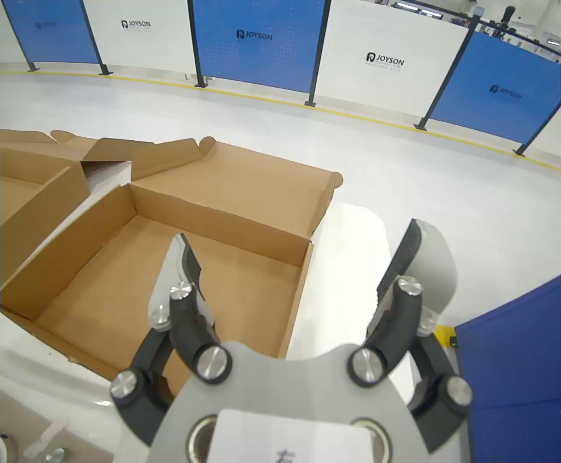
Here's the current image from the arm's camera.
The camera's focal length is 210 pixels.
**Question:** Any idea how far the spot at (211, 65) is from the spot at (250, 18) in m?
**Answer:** 0.76 m

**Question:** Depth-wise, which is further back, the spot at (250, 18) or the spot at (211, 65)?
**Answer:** The spot at (211, 65)

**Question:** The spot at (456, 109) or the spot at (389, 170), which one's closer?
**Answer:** The spot at (389, 170)

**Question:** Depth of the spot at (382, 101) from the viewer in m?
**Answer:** 2.66 m

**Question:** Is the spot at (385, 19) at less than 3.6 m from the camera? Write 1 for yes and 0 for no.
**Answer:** 1

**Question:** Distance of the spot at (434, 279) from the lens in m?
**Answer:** 0.08 m

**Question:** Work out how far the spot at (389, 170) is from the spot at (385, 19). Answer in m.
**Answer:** 1.60 m

